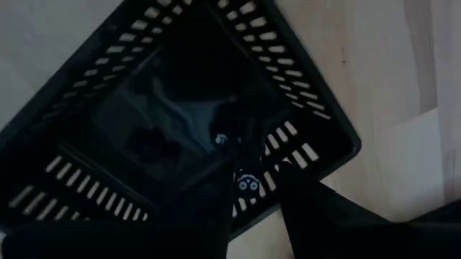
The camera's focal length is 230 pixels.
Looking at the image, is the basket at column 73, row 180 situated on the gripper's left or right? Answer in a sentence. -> Aligning the TCP with the basket requires a shift to the left.
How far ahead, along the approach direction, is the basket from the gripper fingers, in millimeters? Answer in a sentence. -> Projected onto the approach axis, the distance from the fingertips to the basket comes to 23 mm.
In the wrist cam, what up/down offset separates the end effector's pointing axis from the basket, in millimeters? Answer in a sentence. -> For the arm to point straight at the basket, its up/down shift in the gripper's own frame is 20 mm down.
